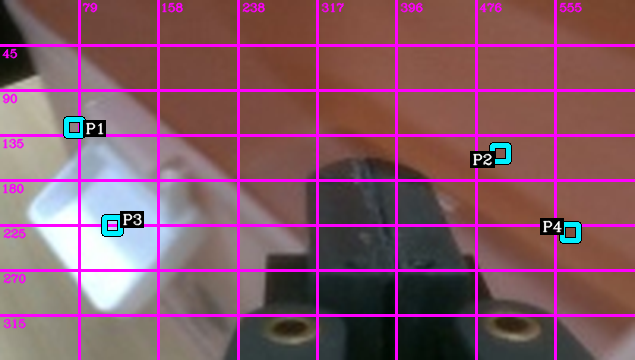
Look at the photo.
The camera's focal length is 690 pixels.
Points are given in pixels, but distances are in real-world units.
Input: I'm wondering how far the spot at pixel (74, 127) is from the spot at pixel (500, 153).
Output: about 17.8 cm
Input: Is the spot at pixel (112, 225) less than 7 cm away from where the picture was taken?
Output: no
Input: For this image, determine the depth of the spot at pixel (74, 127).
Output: about 22.6 cm
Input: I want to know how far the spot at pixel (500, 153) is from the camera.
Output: about 30.2 cm
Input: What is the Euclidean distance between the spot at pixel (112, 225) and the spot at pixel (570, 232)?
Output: about 19.9 cm
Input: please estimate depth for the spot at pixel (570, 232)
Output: about 28.8 cm
